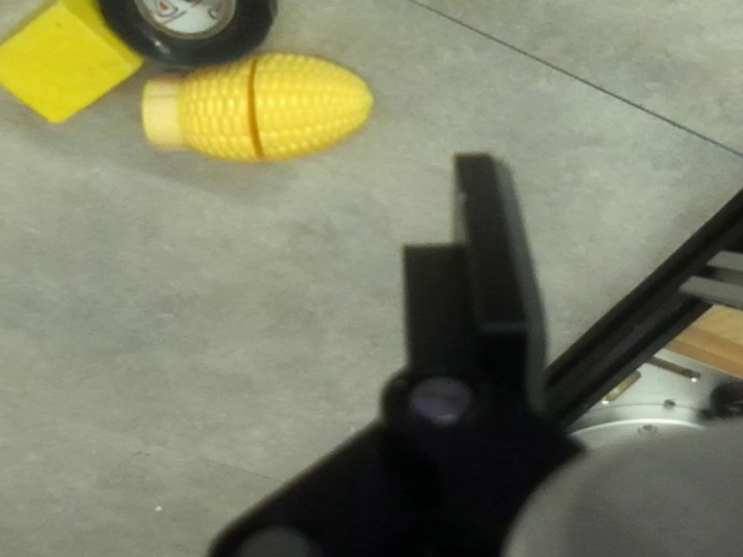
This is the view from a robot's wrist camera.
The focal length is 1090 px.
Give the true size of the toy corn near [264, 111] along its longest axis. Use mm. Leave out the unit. 80
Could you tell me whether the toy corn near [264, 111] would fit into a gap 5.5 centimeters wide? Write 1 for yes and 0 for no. 1
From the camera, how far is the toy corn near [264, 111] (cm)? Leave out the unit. 37
